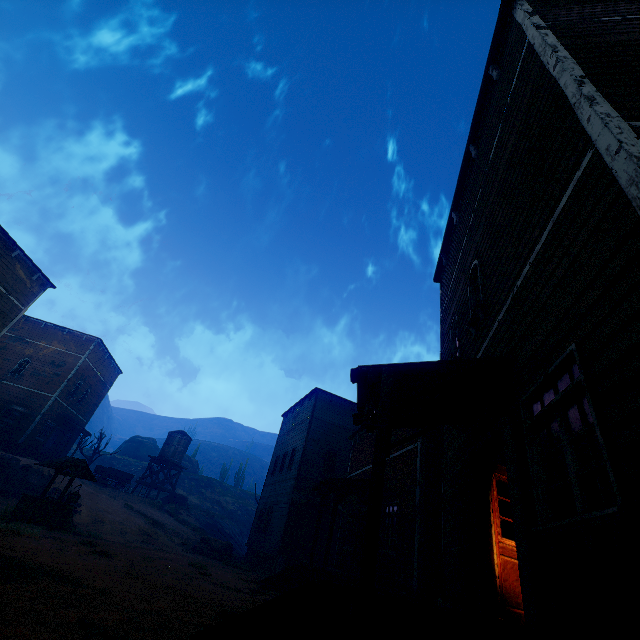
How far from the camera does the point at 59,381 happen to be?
2827cm

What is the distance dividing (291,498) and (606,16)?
2232 centimetres

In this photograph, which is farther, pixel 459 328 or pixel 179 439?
pixel 179 439

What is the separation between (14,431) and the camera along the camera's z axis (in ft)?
83.8

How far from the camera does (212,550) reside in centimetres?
1888

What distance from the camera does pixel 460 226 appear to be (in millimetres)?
9875

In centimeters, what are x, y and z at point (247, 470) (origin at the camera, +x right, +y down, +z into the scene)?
(-1740, 3613, 7681)

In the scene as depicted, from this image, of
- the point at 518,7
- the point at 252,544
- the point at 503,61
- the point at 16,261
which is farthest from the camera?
the point at 252,544

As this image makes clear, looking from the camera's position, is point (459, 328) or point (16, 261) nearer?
point (459, 328)

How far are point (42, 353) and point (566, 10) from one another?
38.8 meters

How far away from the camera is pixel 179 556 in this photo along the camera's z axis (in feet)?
44.5

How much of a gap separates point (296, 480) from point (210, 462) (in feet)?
217

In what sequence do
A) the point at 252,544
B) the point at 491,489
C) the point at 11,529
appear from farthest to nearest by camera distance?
1. the point at 252,544
2. the point at 11,529
3. the point at 491,489

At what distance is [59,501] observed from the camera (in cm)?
1198

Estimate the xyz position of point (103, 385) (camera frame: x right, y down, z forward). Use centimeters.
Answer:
(-2349, 711, 3472)

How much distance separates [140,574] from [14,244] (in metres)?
18.8

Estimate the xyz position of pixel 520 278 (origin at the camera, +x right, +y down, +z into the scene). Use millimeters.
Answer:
(2981, -617, 4758)

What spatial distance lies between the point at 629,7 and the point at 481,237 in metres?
4.26

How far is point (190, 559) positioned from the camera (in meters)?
13.6

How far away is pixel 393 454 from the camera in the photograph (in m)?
12.5

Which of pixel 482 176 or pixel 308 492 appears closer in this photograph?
pixel 482 176

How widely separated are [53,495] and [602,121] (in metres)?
26.9

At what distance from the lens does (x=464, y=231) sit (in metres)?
9.22
